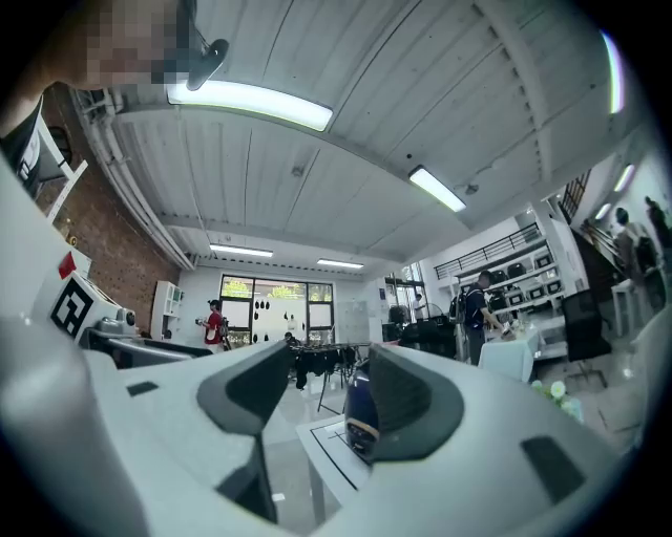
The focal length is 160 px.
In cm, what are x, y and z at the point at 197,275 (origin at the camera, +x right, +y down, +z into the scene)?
(-342.4, 20.2, 349.1)

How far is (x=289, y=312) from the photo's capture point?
4.544 meters

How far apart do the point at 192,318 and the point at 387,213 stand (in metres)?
4.928

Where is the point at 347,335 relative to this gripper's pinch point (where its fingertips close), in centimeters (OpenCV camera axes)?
(59.3, 205.8, 460.7)

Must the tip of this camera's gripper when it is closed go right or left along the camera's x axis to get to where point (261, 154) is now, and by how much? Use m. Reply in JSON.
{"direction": "left", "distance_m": 0.709}

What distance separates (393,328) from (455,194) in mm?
4848

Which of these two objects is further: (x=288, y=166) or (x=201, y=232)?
(x=201, y=232)

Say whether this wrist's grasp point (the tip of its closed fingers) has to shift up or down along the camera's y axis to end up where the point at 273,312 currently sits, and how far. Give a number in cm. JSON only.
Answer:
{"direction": "down", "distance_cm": 123.0}

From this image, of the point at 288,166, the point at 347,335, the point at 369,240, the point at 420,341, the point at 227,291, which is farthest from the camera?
the point at 347,335

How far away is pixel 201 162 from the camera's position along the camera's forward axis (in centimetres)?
133.9

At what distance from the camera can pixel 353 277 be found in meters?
5.450

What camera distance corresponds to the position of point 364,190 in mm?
2014

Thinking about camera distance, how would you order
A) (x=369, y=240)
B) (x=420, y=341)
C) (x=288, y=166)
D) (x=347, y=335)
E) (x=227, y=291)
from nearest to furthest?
1. (x=420, y=341)
2. (x=288, y=166)
3. (x=369, y=240)
4. (x=227, y=291)
5. (x=347, y=335)

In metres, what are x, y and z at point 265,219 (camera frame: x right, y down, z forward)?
(-1.059, -0.807, 2.506)

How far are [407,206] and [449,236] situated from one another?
5.479 feet

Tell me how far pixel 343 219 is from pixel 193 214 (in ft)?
8.442

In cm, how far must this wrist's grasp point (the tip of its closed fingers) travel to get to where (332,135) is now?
178.4

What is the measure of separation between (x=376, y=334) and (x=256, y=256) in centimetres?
439.8

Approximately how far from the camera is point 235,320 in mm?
3872

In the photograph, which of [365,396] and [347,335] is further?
[347,335]

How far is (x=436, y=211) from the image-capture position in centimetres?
236.3

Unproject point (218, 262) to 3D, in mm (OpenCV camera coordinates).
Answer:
(-2927, -132, 3773)

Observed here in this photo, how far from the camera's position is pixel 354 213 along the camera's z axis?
2.475 m

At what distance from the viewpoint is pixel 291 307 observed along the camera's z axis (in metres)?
4.597

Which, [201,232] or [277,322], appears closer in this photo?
[201,232]

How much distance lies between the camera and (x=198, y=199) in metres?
1.860

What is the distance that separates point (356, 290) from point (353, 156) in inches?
177.41
